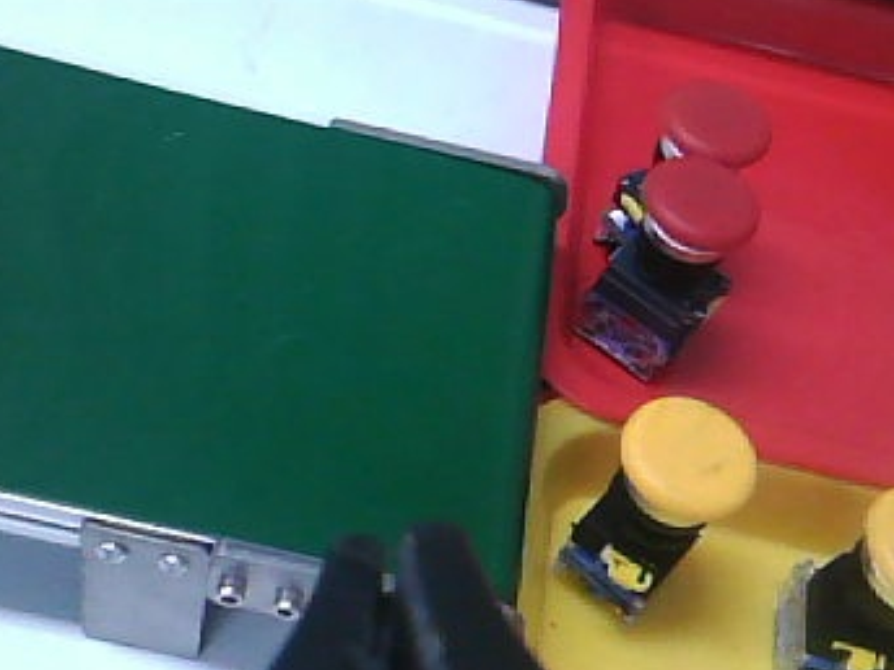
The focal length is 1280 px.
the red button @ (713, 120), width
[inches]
Around 1.4 in
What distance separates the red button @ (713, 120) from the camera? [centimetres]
Around 42.8 cm
